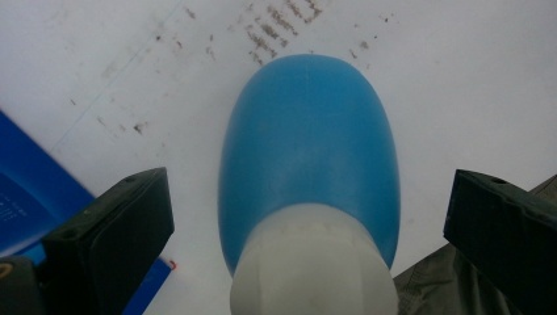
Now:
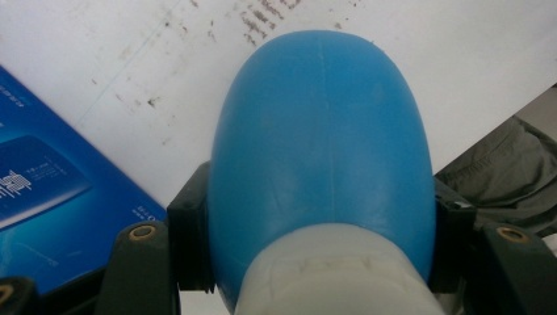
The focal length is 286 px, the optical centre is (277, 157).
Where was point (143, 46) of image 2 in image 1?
[130, 63]
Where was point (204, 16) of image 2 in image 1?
[202, 29]
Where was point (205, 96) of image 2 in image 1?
[201, 123]
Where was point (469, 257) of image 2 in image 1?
on the gripper
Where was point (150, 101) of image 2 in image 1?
[136, 127]
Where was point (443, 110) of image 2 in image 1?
[490, 151]
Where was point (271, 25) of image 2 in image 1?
[282, 42]
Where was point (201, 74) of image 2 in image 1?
[197, 97]
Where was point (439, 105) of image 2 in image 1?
[486, 144]
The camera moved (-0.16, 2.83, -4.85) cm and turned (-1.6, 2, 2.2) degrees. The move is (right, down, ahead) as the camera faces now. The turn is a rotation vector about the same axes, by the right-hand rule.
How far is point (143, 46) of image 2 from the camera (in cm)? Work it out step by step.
In image 1: (130, 63)
Lens distortion: small
With the camera's turn undone = (130, 63) rotated by (1.6, -2, -2.2) degrees = (112, 58)
Shift in x = 112 - 143 = -31 px
Pixels from centre = 112 - 277 = -165 px
Depth = (focal length * move right - pixels from centre * move ahead) / shift = (286 * (-0.16) - (-165) * (-4.85)) / (-31) = (-45.76 - 800.25) / (-31) = -846.01 / (-31) = 27.3 cm
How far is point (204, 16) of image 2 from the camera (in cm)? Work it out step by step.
In image 1: (202, 29)
Lens distortion: small
With the camera's turn undone = (202, 29) rotated by (1.6, -2, -2.2) degrees = (185, 21)
Shift in x = 185 - 204 = -19 px
Pixels from centre = 185 - 277 = -92 px
Depth = (focal length * move right - pixels from centre * move ahead) / shift = (286 * (-0.16) - (-92) * (-4.85)) / (-19) = (-45.76 - 446.2) / (-19) = -491.96 / (-19) = 25.9 cm
